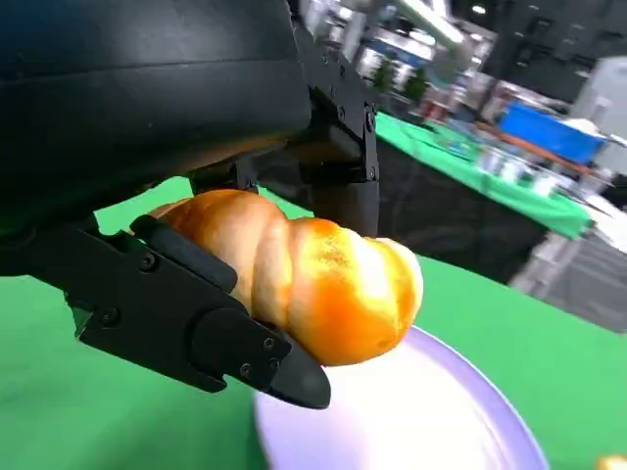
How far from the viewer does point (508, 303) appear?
524 mm

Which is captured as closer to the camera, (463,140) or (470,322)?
(470,322)

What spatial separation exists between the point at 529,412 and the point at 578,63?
7.944 ft

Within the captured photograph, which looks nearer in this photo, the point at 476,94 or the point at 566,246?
the point at 566,246

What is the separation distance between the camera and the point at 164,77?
0.060m

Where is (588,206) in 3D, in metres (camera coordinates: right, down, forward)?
(0.879, -0.100, 1.246)

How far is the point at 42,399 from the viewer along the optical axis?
199 millimetres

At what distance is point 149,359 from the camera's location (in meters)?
0.082

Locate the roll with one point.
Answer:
(313, 278)

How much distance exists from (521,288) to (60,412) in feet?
3.552

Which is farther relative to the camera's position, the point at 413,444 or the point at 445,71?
the point at 445,71

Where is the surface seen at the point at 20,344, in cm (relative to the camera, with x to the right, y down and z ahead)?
(-17.4, 6.3, 22.2)

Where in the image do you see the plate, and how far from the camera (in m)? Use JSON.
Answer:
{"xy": [431, 421], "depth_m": 0.274}

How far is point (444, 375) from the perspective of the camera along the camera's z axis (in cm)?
31.2

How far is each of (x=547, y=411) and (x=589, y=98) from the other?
5.322 feet

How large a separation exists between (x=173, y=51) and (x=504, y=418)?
1.032ft

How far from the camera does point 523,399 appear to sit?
34.1 centimetres

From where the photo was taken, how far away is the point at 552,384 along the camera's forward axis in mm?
380

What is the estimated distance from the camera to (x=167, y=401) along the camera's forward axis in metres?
0.223
